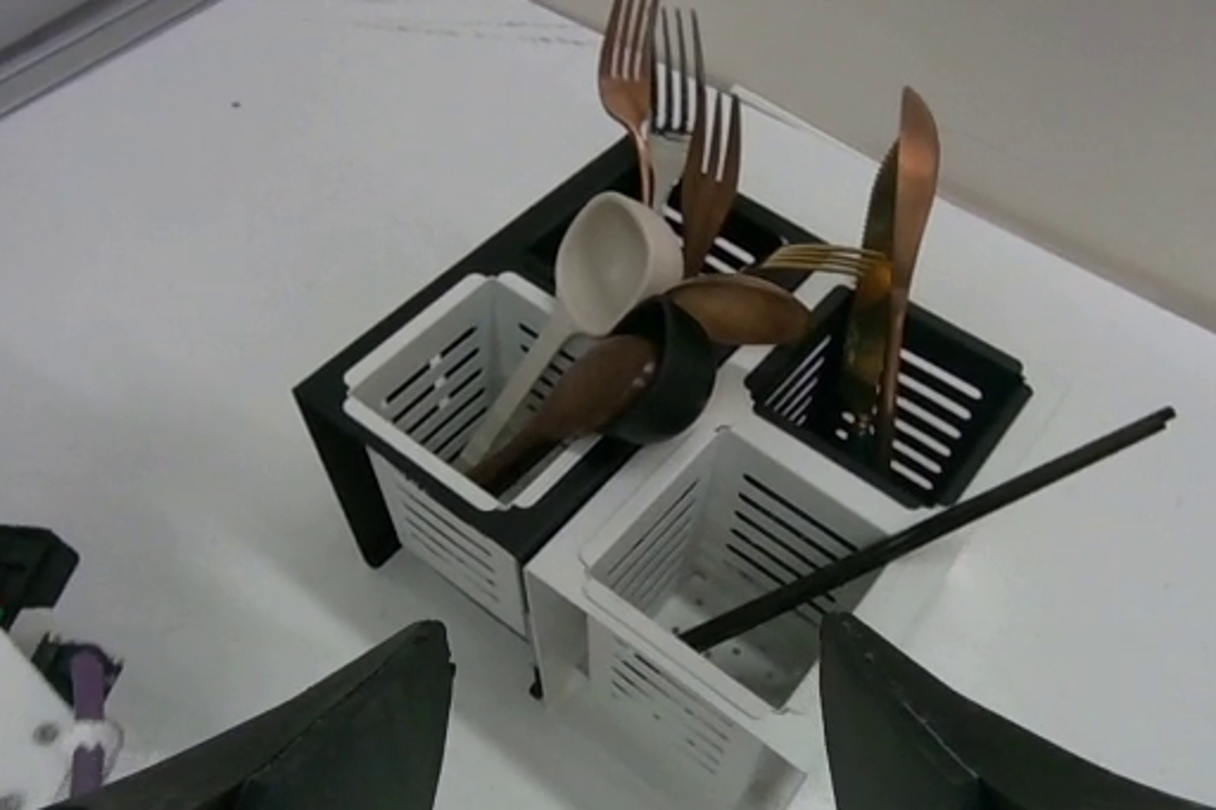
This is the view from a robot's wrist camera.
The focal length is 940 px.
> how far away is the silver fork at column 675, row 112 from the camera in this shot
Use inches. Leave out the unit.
15.2
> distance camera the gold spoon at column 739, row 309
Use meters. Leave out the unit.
0.296
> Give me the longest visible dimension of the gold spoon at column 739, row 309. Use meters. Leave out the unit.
0.040
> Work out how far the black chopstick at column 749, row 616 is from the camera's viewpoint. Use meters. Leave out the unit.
0.336
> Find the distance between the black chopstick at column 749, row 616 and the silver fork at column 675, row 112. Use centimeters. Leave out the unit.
21.0
